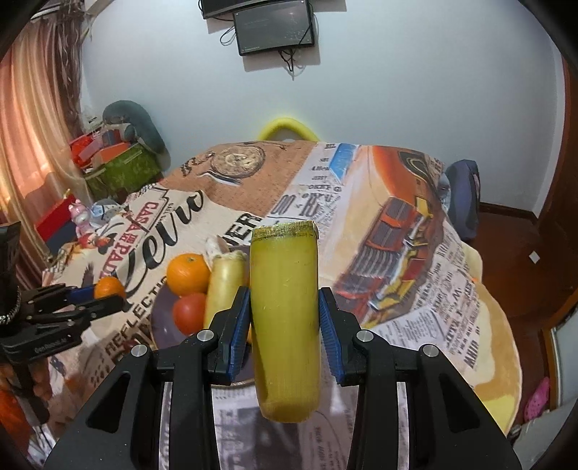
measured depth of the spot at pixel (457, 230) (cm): 95.5
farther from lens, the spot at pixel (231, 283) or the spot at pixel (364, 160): spot at pixel (364, 160)
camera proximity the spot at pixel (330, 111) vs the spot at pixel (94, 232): spot at pixel (94, 232)
